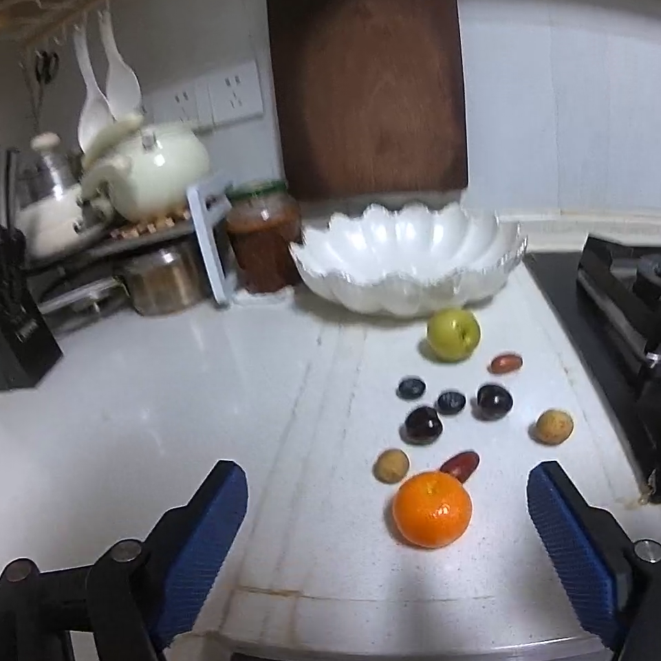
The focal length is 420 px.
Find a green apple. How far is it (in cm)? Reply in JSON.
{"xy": [454, 334], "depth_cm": 36.1}
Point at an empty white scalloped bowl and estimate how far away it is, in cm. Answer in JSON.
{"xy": [413, 260], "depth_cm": 58.9}
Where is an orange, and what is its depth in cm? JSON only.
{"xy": [431, 508], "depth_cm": 21.6}
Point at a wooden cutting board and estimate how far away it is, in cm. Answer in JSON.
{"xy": [368, 71], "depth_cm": 48.9}
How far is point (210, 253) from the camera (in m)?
0.480
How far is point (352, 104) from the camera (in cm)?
51.7
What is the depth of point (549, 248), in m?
0.607
